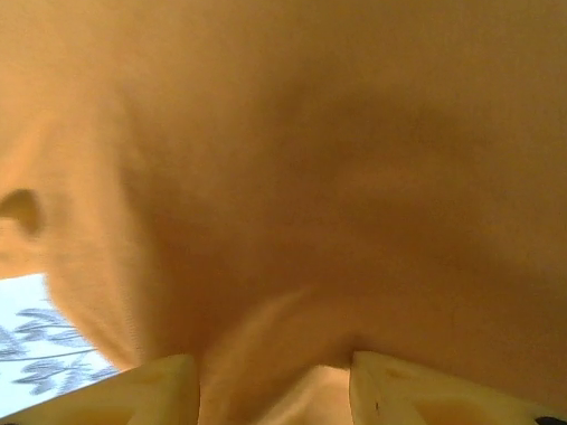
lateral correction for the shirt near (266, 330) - 0.2 cm left
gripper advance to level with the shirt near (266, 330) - 1.6 cm
